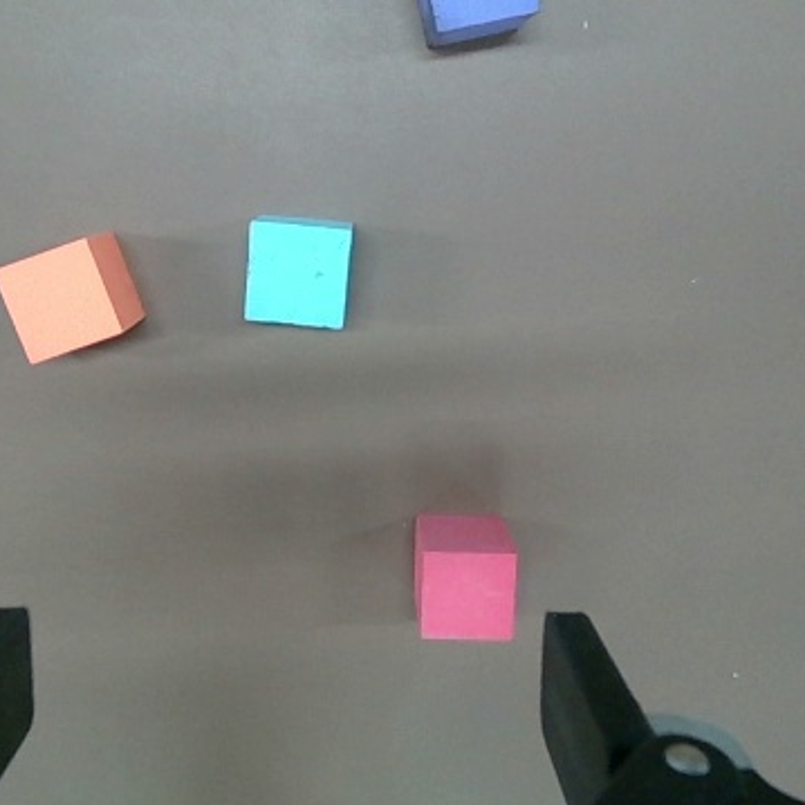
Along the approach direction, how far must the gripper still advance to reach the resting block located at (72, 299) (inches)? 14
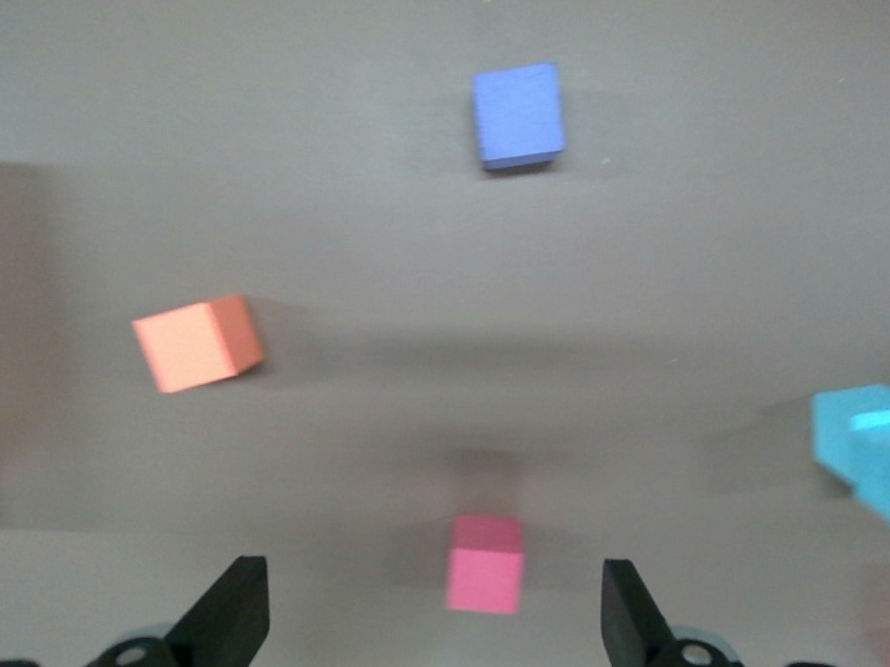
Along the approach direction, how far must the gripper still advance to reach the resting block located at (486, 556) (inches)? 12
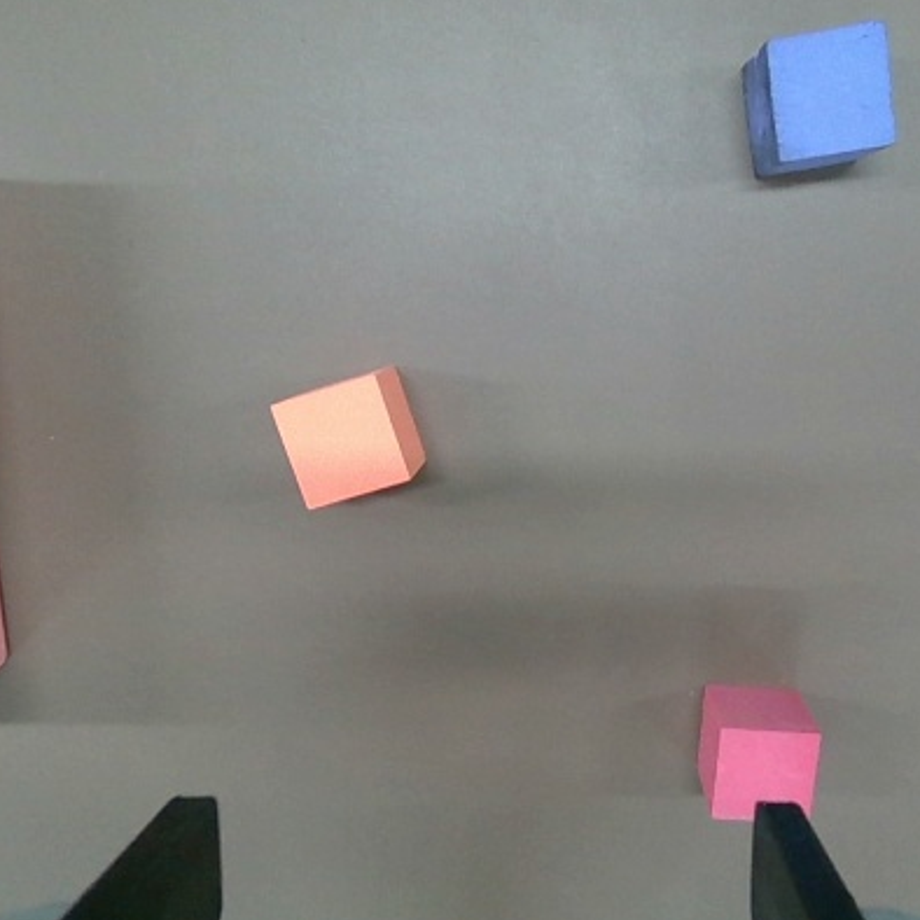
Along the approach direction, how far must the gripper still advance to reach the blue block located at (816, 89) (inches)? 12
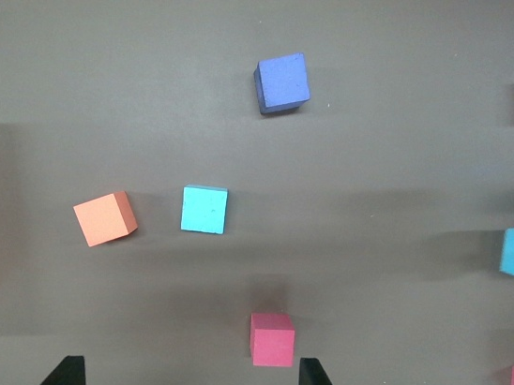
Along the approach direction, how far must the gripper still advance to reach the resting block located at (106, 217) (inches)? 13
